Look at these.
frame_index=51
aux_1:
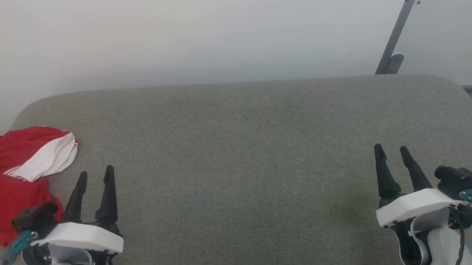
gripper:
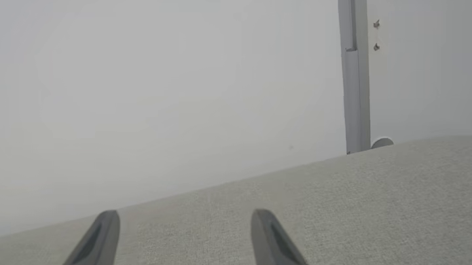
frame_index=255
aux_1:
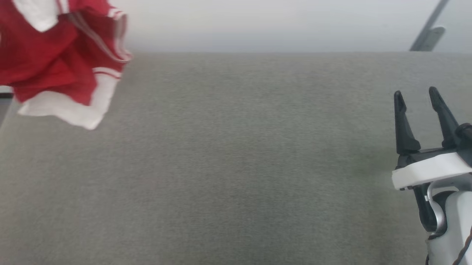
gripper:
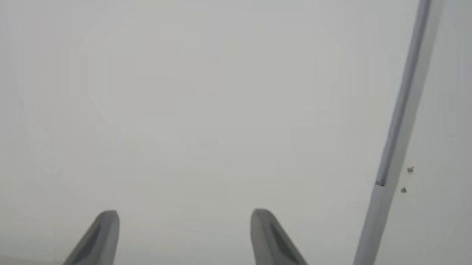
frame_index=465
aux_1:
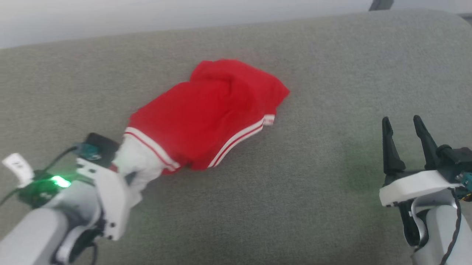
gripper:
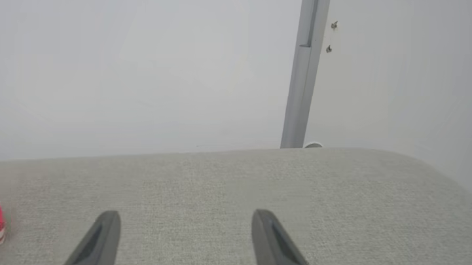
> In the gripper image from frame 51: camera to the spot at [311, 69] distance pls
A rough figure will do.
24 inches
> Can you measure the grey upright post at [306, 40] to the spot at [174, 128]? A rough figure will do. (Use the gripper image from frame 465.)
11 inches
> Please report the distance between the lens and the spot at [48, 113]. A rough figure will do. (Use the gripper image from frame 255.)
20 inches
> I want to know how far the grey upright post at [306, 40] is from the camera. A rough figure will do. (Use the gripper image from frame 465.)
23 inches
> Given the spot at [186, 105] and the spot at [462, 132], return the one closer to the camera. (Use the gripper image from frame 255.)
the spot at [186, 105]
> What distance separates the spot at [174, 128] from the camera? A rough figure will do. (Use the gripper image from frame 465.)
23 inches
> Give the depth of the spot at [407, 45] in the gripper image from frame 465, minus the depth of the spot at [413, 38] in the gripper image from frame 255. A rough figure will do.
5 inches
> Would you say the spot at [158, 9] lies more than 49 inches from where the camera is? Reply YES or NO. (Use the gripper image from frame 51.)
NO
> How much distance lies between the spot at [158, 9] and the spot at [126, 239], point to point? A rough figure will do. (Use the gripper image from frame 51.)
14 inches
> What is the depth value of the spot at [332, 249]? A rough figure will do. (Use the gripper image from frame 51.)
12 inches
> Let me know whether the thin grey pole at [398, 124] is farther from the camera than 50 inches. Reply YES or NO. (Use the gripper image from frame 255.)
NO
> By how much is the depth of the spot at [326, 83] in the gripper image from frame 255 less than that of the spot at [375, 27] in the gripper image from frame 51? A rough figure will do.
4 inches
